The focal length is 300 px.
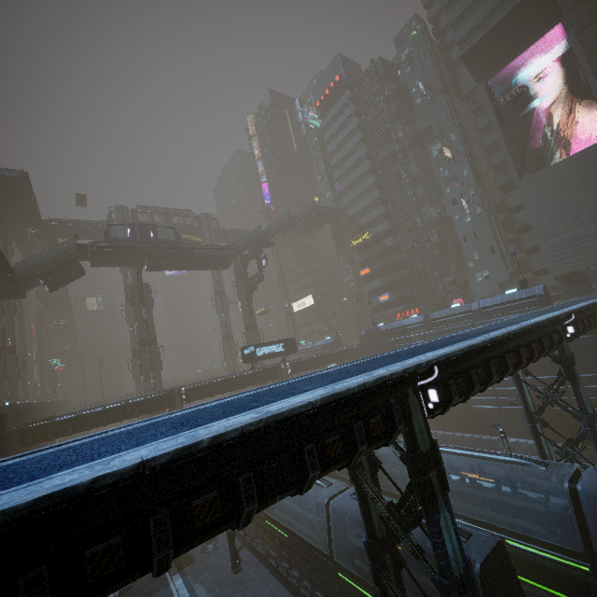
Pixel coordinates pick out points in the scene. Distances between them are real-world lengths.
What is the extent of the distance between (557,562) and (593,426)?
257 inches

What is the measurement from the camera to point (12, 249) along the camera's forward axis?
44.1m

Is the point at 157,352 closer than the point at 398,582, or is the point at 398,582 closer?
the point at 398,582

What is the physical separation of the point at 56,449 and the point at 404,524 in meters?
8.82

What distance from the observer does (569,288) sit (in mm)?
34656

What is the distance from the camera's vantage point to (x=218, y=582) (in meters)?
18.9

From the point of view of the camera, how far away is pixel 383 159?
54.8m

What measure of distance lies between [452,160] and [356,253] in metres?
21.4

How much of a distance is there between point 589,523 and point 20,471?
63.9 feet

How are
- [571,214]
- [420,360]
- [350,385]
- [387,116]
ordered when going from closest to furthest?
[350,385]
[420,360]
[571,214]
[387,116]

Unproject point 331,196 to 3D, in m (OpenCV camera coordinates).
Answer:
(7.16, -22.07, 64.50)

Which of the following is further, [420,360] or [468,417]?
[468,417]

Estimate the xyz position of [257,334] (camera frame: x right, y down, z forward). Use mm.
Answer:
(-6793, 6012, 49969)

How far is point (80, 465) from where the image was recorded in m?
3.99

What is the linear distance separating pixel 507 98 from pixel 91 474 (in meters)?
69.4

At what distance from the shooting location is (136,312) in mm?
41156

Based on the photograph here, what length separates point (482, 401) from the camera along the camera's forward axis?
3203cm

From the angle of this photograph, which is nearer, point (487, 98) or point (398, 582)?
point (398, 582)

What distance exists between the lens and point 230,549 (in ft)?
64.3

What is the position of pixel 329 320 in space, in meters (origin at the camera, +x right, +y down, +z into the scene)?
(7.62, 5.35, 72.81)

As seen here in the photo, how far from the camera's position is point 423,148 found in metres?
49.9

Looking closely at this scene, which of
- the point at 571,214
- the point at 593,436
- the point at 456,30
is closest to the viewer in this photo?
the point at 593,436

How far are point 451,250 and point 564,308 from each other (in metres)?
35.1
